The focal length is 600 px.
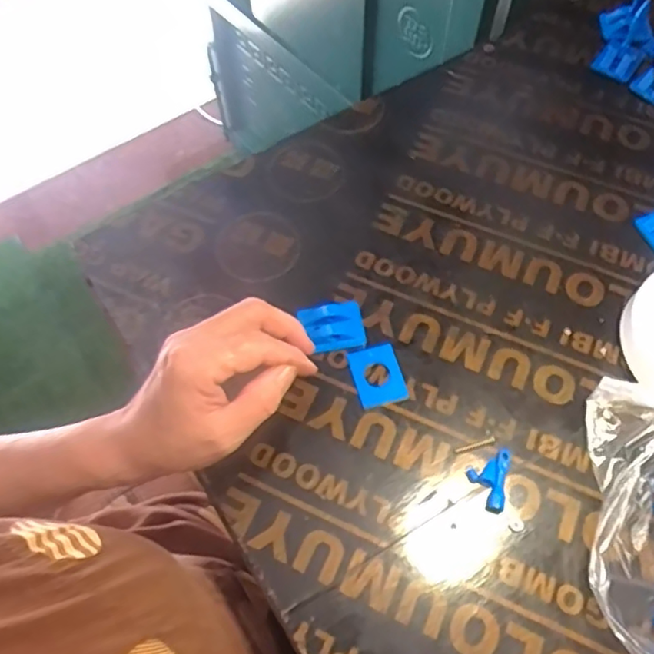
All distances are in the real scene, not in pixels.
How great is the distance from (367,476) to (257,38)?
1210mm

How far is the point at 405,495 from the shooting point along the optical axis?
14.55 inches

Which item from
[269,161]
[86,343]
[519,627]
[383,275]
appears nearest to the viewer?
[519,627]

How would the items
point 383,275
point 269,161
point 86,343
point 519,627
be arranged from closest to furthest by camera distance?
point 519,627 < point 383,275 < point 269,161 < point 86,343

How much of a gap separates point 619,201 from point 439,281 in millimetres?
167

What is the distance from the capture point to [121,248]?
463mm

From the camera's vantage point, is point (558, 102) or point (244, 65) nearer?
point (558, 102)

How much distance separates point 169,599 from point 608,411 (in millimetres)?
264

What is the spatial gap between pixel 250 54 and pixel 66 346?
31.16 inches

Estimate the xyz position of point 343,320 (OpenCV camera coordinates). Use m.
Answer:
(0.011, -0.004, 0.417)

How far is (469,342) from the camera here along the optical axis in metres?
0.42

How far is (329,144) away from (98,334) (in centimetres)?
100.0

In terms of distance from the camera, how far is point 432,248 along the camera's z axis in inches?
17.95

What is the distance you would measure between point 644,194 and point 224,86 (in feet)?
4.21

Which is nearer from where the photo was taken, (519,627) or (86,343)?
(519,627)

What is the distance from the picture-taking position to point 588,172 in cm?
49.0

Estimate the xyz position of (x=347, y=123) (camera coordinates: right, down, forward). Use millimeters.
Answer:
(18, -178, 524)

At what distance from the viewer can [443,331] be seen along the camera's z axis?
1.388ft

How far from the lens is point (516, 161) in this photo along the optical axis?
496 mm

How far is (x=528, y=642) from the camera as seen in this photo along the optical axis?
1.089ft

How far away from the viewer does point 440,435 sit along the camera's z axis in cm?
39.0

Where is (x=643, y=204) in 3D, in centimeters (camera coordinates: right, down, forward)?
(25.2, -9.7, 47.4)

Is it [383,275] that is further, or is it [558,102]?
[558,102]
